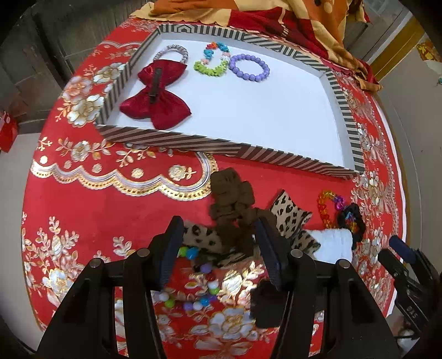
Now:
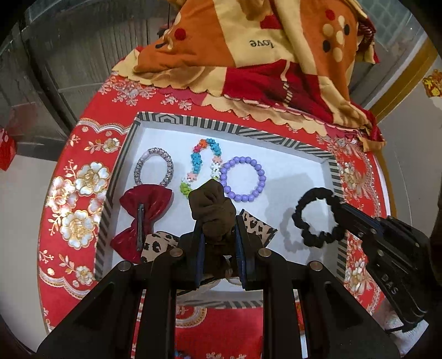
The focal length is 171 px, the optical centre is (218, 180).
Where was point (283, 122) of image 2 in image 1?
hidden
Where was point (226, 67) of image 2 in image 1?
[230, 9]
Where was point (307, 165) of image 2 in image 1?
[306, 74]
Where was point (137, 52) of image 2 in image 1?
[152, 3]
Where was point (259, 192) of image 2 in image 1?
[265, 76]
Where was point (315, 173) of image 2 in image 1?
[315, 83]
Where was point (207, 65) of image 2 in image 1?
[214, 7]
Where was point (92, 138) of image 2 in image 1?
[113, 51]
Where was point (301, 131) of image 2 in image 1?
hidden
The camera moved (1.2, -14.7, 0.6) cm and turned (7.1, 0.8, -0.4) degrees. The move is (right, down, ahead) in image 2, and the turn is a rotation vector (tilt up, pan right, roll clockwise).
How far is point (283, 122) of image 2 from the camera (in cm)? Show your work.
In image 1: hidden, so can't triangulate
Depth ≈ 30.3 cm
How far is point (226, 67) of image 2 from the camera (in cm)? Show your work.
In image 1: (230, 9)
Lens distortion: too large to triangulate
Depth ≈ 29.0 cm
